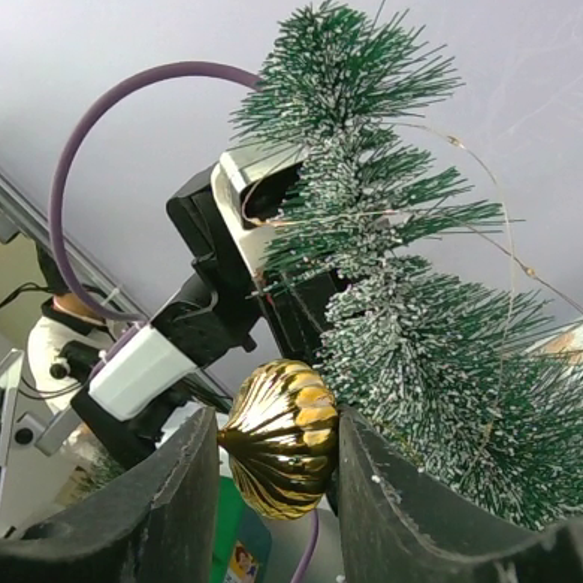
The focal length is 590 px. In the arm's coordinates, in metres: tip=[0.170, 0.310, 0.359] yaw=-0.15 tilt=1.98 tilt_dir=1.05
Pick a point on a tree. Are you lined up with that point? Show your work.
Tree: at (522, 429)
Spot straight below the gripper: (274, 423)
Error right in the picture ≈ 0.049 m
Error up in the picture ≈ 0.040 m
Picture right, in the arm's axes = (cos(yaw), sin(yaw)) = (cos(-0.15), sin(-0.15)) = (0.989, -0.149)
Picture up, in the arm's axes = (-sin(yaw), cos(yaw)) = (0.149, 0.989)
Move = error right × picture right + error up × picture up = 0.049 × (0.989, -0.149) + 0.040 × (0.149, 0.989) = (0.054, 0.032) m
New position = tip + move = (0.170, 0.310) + (0.054, 0.032) = (0.224, 0.342) m
Distance to move = √(0.054² + 0.032²) = 0.063 m
Lined up (within 0.02 m)? 0.063 ≥ 0.02, so no
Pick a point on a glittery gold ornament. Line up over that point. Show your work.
Glittery gold ornament: at (280, 434)
Spot straight below the gripper: (274, 423)
Error right in the picture ≈ 0.004 m
Error up in the picture ≈ -0.016 m
Picture right, in the arm's axes = (cos(yaw), sin(yaw)) = (cos(-0.15), sin(-0.15)) = (0.989, -0.149)
Picture up, in the arm's axes = (-sin(yaw), cos(yaw)) = (0.149, 0.989)
Move = error right × picture right + error up × picture up = 0.004 × (0.989, -0.149) + (-0.016) × (0.149, 0.989) = (0.002, -0.016) m
New position = tip + move = (0.170, 0.310) + (0.002, -0.016) = (0.172, 0.294) m
Distance to move = √(0.002² + (-0.016)²) = 0.016 m
Lined up to begin with (within 0.02 m)? 0.016 < 0.02, so yes
